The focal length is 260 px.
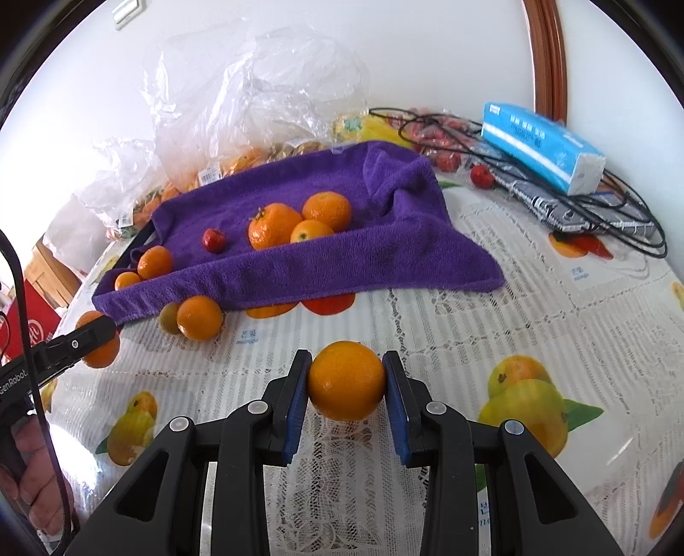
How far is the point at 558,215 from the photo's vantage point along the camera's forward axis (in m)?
0.164

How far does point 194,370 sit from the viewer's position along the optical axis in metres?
0.152

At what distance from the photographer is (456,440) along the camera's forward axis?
0.199ft

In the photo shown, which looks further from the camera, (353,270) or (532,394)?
(353,270)

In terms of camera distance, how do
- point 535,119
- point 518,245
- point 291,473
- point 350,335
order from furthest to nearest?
1. point 535,119
2. point 518,245
3. point 350,335
4. point 291,473

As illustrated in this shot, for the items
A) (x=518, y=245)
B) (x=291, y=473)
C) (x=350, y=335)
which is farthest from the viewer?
(x=518, y=245)

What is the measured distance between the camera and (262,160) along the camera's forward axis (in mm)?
361

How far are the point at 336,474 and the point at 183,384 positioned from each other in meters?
0.117

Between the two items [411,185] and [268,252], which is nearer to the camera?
[268,252]

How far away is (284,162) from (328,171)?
58mm

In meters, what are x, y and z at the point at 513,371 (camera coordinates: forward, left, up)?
(0.116, -0.088, -0.043)

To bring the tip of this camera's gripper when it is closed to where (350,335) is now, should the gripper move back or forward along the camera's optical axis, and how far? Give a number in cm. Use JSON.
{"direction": "forward", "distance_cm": 2.3}

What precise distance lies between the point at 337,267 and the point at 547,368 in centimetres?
14.1

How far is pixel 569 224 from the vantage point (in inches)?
6.13

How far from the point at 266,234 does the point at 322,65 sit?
0.238m

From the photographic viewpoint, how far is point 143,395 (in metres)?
0.142

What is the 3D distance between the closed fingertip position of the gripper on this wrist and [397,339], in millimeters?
33

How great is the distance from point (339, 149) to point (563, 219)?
0.253m

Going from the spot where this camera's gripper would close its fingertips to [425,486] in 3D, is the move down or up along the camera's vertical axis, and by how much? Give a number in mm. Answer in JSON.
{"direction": "down", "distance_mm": 48}

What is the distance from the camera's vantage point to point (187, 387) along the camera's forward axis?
0.143m

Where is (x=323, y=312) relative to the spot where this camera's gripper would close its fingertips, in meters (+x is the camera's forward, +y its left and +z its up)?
(0.039, 0.016, 0.022)

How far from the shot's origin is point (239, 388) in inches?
5.48

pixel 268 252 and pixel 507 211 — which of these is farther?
pixel 507 211

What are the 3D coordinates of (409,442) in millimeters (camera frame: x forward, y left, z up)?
(66, -18, -44)

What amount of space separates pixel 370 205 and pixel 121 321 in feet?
0.896

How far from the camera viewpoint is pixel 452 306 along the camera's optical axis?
15.2 centimetres

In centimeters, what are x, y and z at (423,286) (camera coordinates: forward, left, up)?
(16.5, -4.9, 0.3)
